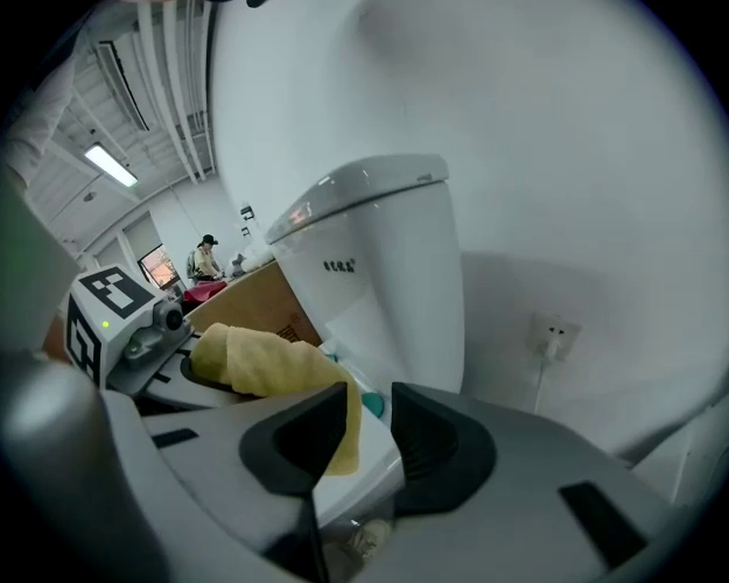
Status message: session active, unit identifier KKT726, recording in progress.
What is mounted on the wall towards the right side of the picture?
It is an electrical outlet with a plug and a white cord connected to it.
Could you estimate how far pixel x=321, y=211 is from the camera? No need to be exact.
125 millimetres
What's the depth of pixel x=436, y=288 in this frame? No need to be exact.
156 millimetres
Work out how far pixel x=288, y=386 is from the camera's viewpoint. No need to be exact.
110 millimetres
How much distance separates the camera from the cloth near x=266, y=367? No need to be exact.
108 millimetres
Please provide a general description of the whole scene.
The wide-angle image shows a white toilet standing against a white wall, with a yellow cloth in front of it. A cardboard box lies behind the cloth on the left. In the background, a person wearing a dark cap stands in a room with exposed ceiling beams and a bright ceiling light.
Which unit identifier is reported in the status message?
The reported unit identifier is KKT726.
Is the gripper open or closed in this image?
The gripper is open, with a visible gap between its two black fingers.
